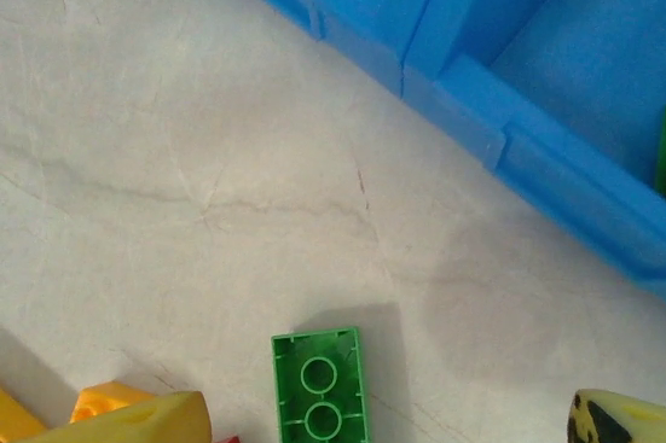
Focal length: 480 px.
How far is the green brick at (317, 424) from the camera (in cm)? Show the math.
Actual span: about 3.1 cm
Endpoints: (280, 428), (368, 420)
Span in the image = sqrt((368 - 280)^2 + (428 - 420)^2) = 88 px
Distance = focal length * actual span / span in the image = 480 * 3.1 / 88 = 16.9 cm
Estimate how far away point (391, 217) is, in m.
0.20
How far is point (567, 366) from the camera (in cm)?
18.9
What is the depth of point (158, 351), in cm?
19.5
